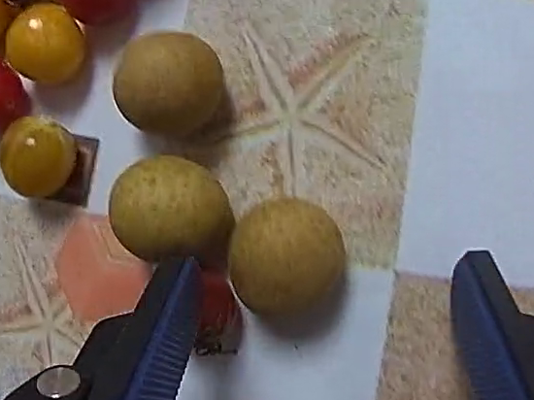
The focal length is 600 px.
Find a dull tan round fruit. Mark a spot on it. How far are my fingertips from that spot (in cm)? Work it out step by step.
Where the fingertips would meet: pixel (329, 281), depth: about 12.9 cm
Dull tan round fruit: pixel (287, 245), depth: about 11.7 cm
Ahead = object depth - fingertip depth = 11.7 - 12.9 = -1.2 cm
Right of the fingertips: about -0.8 cm
Down from the fingertips: about -1.1 cm
Straight-line distance = sqrt(ahead^2 + right^2 + down^2) = sqrt((-1.2)^2 + (-0.8)^2 + (-1.1)^2) = 1.8 cm
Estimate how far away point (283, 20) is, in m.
0.147
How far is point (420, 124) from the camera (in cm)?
13.4
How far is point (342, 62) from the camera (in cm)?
14.1
